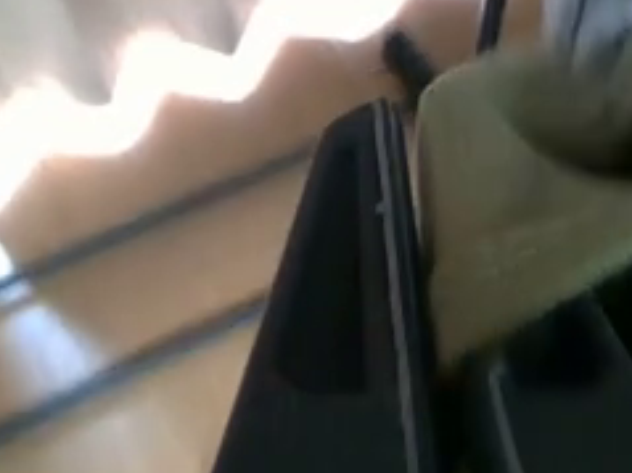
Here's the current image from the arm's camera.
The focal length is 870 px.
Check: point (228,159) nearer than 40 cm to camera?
no
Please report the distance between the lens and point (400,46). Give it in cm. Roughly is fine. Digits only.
112
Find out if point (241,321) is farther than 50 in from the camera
no
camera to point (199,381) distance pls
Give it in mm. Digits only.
956
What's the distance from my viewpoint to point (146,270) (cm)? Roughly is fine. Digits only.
102
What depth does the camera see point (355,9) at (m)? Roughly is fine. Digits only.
1.10
